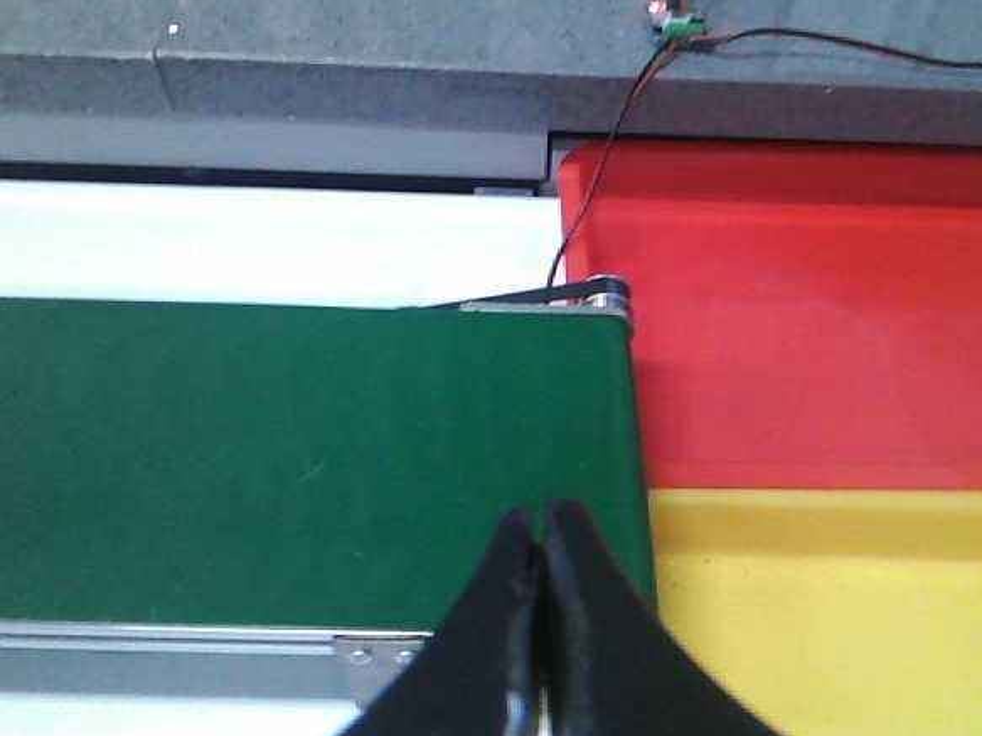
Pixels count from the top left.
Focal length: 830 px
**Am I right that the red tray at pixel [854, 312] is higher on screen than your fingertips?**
Yes.

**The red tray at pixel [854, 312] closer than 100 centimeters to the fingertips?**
Yes.

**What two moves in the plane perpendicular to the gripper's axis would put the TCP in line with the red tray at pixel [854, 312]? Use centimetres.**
Aligning the claw with the red tray at pixel [854, 312] in gripper coordinates takes 18.0 centimeters to the right and 8.1 centimeters down.

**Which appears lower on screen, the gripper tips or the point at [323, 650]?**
In the photo, the point at [323, 650] appears lower than the gripper tips.

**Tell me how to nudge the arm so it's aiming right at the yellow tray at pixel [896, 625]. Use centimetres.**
I'd say 15.1 centimeters to the right and 16.7 centimeters down.

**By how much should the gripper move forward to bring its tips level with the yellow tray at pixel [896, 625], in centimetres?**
About 19.6 centimeters.

